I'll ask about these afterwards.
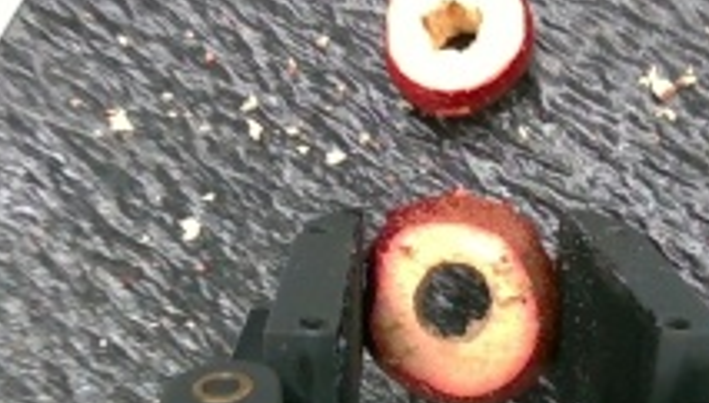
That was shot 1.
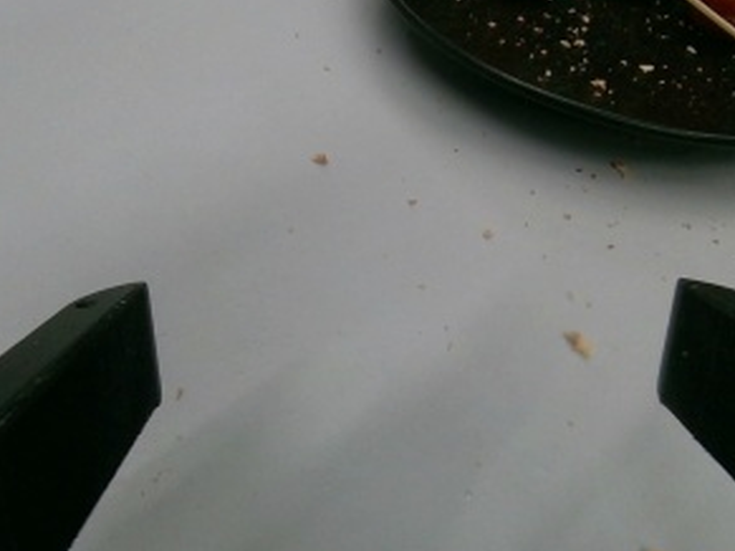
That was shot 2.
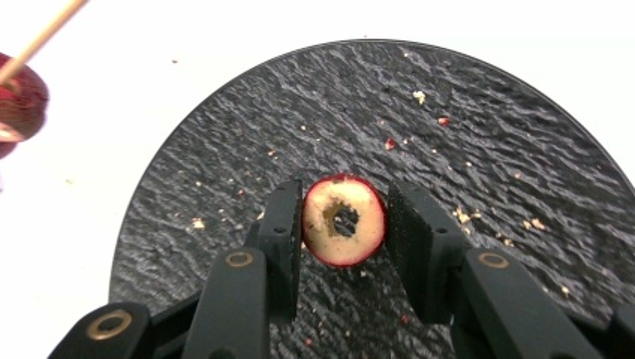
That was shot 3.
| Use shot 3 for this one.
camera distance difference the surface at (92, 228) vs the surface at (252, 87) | 3.0 centimetres |
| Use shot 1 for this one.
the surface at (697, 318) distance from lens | 7.0 centimetres |
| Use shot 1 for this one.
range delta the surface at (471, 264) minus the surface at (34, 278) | -6.2 centimetres |
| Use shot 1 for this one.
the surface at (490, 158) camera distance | 14.4 centimetres |
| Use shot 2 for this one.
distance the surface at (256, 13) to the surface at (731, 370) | 20.5 centimetres |
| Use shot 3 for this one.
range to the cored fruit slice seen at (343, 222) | 9.7 centimetres |
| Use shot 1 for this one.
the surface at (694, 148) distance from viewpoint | 13.2 centimetres |
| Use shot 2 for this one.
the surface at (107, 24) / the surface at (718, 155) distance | 22.7 centimetres |
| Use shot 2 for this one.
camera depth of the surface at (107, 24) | 20.6 centimetres |
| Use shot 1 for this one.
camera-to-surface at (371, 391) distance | 14.2 centimetres |
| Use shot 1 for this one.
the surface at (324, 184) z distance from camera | 15.2 centimetres |
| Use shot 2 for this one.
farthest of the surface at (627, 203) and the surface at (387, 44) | the surface at (387, 44) |
